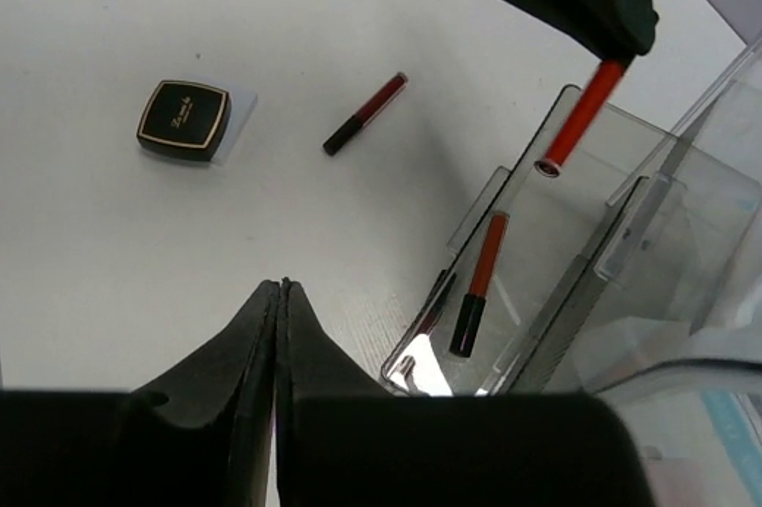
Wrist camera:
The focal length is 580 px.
Input: Is the red tube at pixel (608, 75) to your left, gripper-wise? (Y/N)
Output: N
Input: How far should the end effector advance along its axis to be level with the red tube at pixel (608, 75) in millimeters?
Output: Around 161 mm
